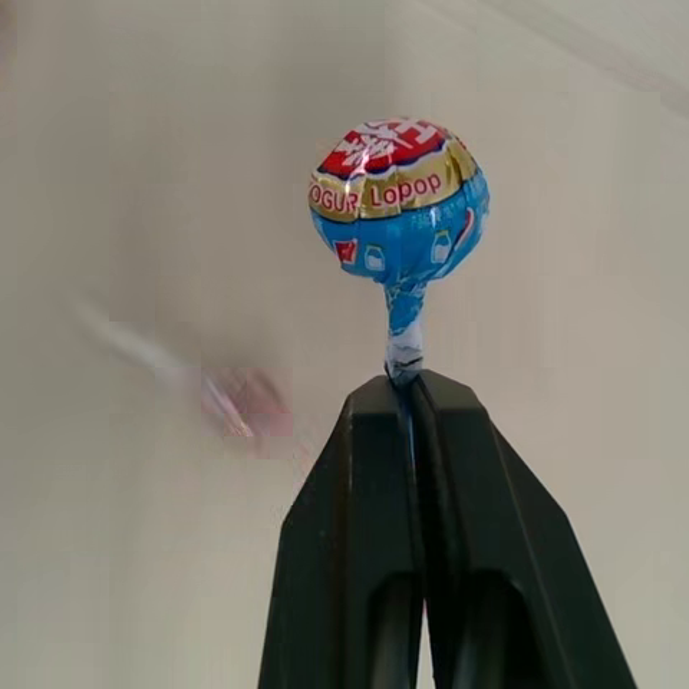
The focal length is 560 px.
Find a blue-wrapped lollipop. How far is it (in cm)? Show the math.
Pixel: (396, 200)
Edges: (347, 272), (488, 202)
Span in pixels = √((488 − 347)² + (272 − 202)²) = 157 px
Real span ≈ 2.7 cm
Depth = focal length × real span ÷ span in pixels = 560 × 2.7 ÷ 157 = 9.6 cm
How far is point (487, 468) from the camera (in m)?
0.069
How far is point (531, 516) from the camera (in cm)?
6.6
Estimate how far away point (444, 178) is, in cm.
9.1
